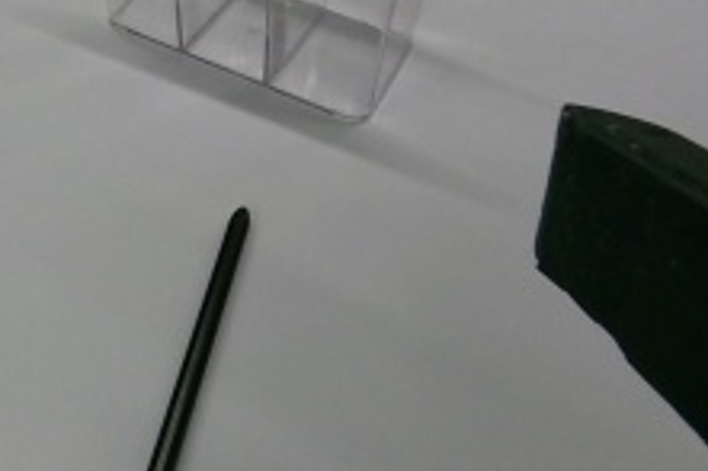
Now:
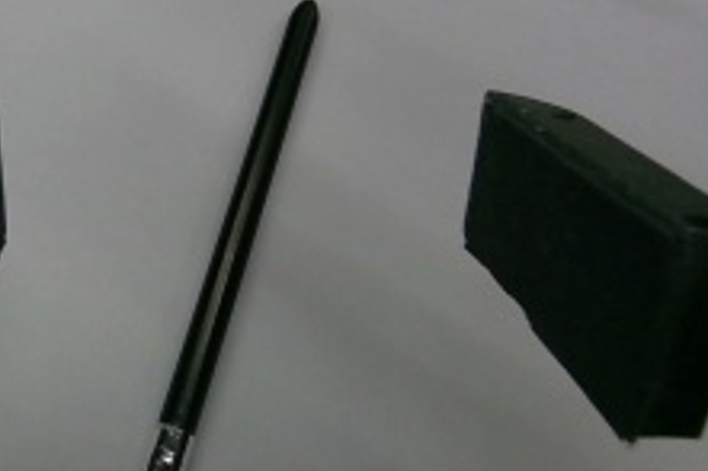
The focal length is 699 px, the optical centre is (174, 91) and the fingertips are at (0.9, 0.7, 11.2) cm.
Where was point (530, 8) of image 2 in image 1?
[404, 208]
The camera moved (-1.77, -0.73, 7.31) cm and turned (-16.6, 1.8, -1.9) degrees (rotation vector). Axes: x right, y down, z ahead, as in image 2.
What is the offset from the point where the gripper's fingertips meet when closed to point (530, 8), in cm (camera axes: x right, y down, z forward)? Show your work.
Match in image 1: (404, 208)
Lens distortion: small
With the camera's turn undone = (404, 208) rotated by (16.6, -1.8, 1.9) degrees = (378, 11)
Shift in x = 378 - 530 = -152 px
Pixels from centre = 378 - 174 = 204 px
Depth = (focal length · move right - pixels from centre · move ahead) / shift = (699 · (-1.77) - 204 · 7.31) / (-152) = (-1237.23 - 1491.24) / (-152) = -2728.47 / (-152) = 18.0 cm
Right of the camera = (x - centre x) · depth / focal length = (530 - 174) · 18.0 / 699 = 9.2 cm
Down from the camera = (y - centre y) · depth / focal length = (8 - 91) · 18.0 / 699 = -2.1 cm
From the fingertips = (right, down, depth) - fingertips = (9.2, -2.1, 18.0) - (0.9, 0.7, 11.2) = (8.3, -2.8, 6.8) cm
Would the fingertips close on that exact spot? no
